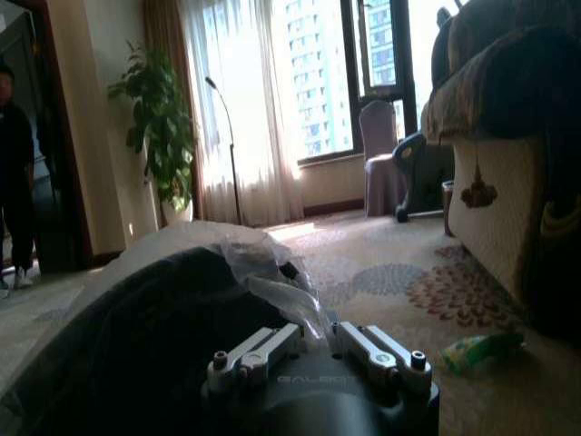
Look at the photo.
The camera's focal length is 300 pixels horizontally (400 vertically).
What distance is the point at <24, 123> from the camera at? Measure in m. A rough figure will do. ~3.1 m
What distance is the point at <215, 306> from the camera at? Measure in m. A rough figure will do. ~0.2 m
What distance is the point at <531, 106> from the camera at? Measure in m. A rough figure will do. ~0.8 m
What distance is the point at <346, 163> from the camera at? Measure in m. A rough figure will do. ~3.5 m
What distance is the point at <503, 109> from the camera at? Measure in m. A rough figure will do. ~0.8 m
What distance is the point at <314, 23> from the camera at? Measure in m. A rough figure will do. ~3.5 m
